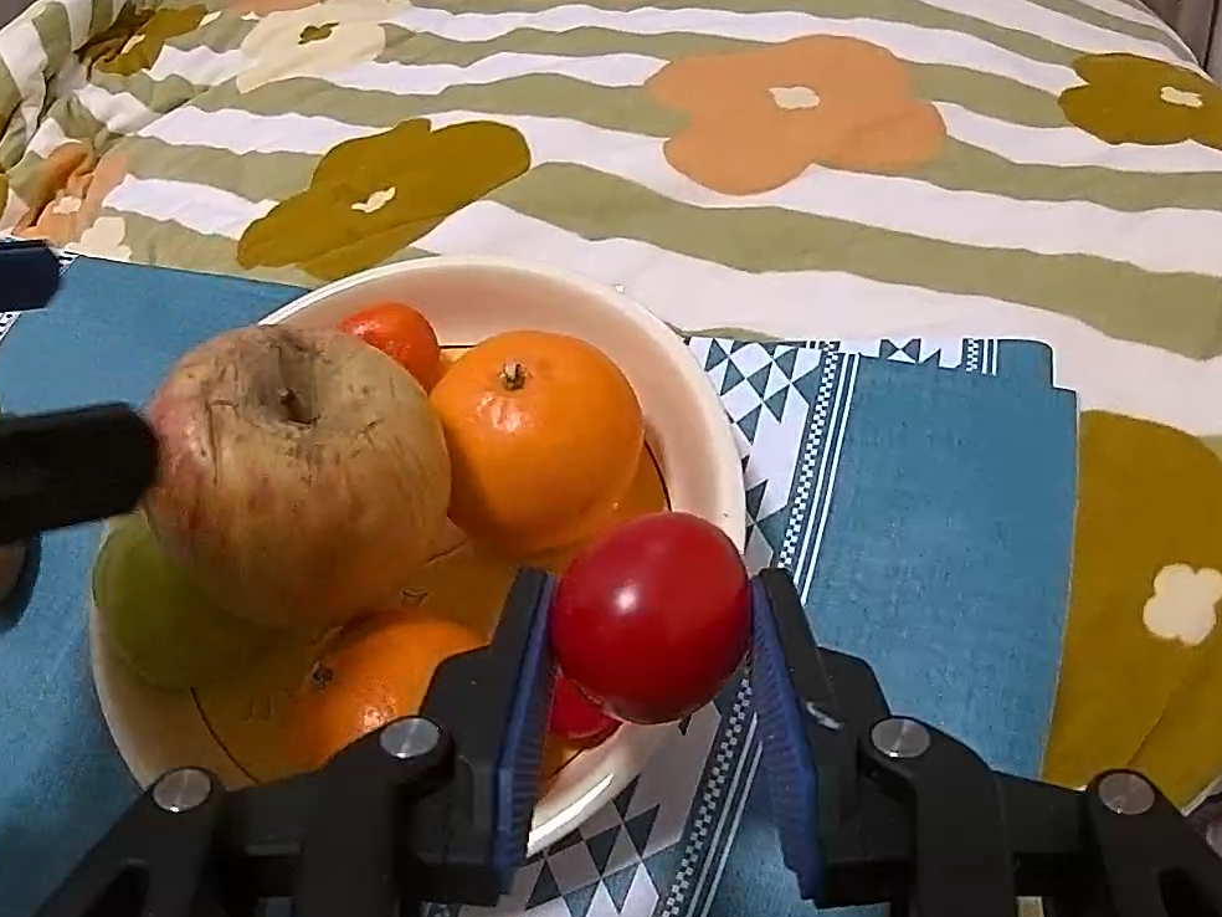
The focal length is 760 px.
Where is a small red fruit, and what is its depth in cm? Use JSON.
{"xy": [650, 619], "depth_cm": 10.0}
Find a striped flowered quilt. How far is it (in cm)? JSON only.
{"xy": [771, 150], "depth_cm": 63.3}
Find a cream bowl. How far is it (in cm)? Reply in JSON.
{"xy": [709, 411], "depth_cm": 19.9}
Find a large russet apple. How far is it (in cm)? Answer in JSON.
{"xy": [299, 474], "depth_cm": 13.4}
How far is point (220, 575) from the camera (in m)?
0.133
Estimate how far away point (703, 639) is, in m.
0.099
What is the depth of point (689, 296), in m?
0.547
